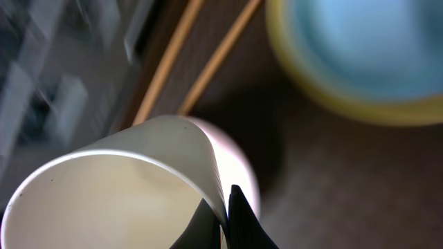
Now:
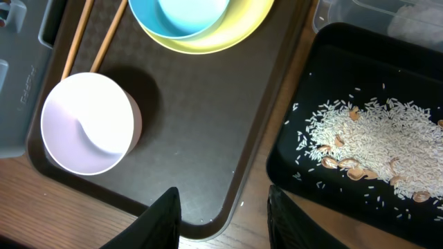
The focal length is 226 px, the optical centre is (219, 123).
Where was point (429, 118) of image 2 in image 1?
out of view
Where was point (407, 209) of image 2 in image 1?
out of view
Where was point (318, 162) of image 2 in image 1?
out of view
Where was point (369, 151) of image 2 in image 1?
out of view
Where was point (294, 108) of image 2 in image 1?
out of view
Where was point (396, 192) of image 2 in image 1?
out of view
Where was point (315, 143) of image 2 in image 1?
out of view
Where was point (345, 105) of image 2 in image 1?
out of view
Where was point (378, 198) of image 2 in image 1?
out of view
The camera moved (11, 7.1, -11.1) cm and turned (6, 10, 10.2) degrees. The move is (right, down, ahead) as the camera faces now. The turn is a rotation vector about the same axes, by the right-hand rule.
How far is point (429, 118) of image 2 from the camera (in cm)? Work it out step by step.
In image 1: out of view, so can't triangulate
Estimated depth ≈ 25.6 cm
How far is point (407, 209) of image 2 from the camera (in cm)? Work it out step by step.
In image 1: out of view, so can't triangulate
Estimated depth ≈ 26.1 cm
